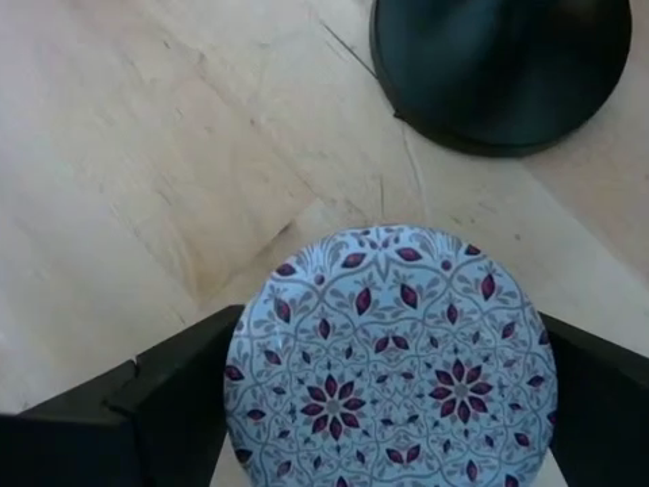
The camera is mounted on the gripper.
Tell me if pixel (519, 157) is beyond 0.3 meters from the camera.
no

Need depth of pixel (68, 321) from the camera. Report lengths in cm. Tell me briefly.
Pixel (68, 321) lies at roughly 11.6 centimeters from the camera.

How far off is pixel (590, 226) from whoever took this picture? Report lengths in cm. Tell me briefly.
Measured from the camera, pixel (590, 226) is 11.1 centimeters away.

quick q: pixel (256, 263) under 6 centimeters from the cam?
no

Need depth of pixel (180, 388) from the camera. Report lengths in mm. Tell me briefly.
From the lens, pixel (180, 388) is about 72 millimeters away.

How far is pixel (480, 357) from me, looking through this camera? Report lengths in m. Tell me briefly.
Pixel (480, 357) lies at roughly 0.076 meters from the camera.

